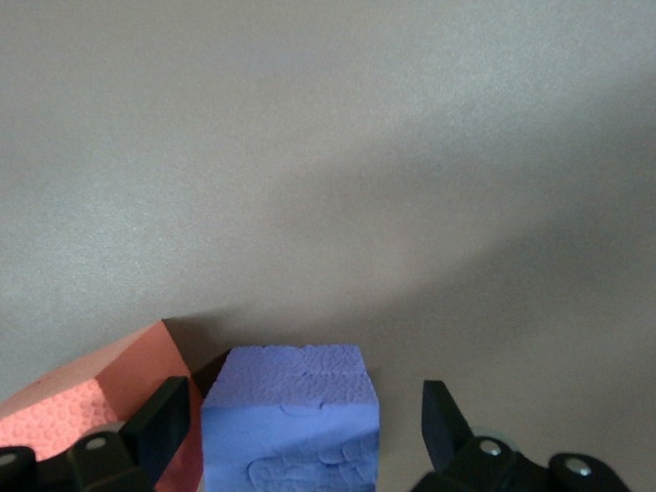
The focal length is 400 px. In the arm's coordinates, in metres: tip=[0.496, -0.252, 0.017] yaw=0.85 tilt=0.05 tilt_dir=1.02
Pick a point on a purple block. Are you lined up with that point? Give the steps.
Purple block: pixel (290, 412)
Spot straight below the gripper: (306, 400)
Offset right in the picture ≈ -0.004 m
Offset up in the picture ≈ 0.012 m (measured parallel to the ground, though from here the point appears below the landing spot)
Picture right, in the arm's axes = (cos(yaw), sin(yaw)) = (cos(0.85), sin(0.85)) = (0.660, 0.751)
Picture up, in the arm's axes = (-sin(yaw), cos(yaw)) = (-0.751, 0.660)
Move = offset right · picture right + offset up · picture up = -0.004 · (0.660, 0.751) + 0.012 · (-0.751, 0.660) = (-0.012, 0.005) m
Goal = tip + move = (0.496, -0.252) + (-0.012, 0.005) = (0.484, -0.247) m
Distance to move = √((-0.012)² + 0.005²) = 0.013 m
Lined up (within 0.02 m)? 0.013 < 0.02, so yes
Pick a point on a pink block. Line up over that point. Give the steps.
Pink block: pixel (98, 388)
Spot straight below the gripper: (306, 400)
Offset right in the picture ≈ -0.063 m
Offset up in the picture ≈ 0.023 m
Picture right, in the arm's axes = (cos(yaw), sin(yaw)) = (cos(0.85), sin(0.85)) = (0.660, 0.751)
Picture up, in the arm's axes = (-sin(yaw), cos(yaw)) = (-0.751, 0.660)
Move = offset right · picture right + offset up · picture up = -0.063 · (0.660, 0.751) + 0.023 · (-0.751, 0.660) = (-0.059, -0.032) m
Goal = tip + move = (0.496, -0.252) + (-0.059, -0.032) = (0.437, -0.284) m
Distance to move = √((-0.059)² + (-0.032)²) = 0.067 m
Lined up before the move (within 0.02 m)? 0.067 ≥ 0.02, so no
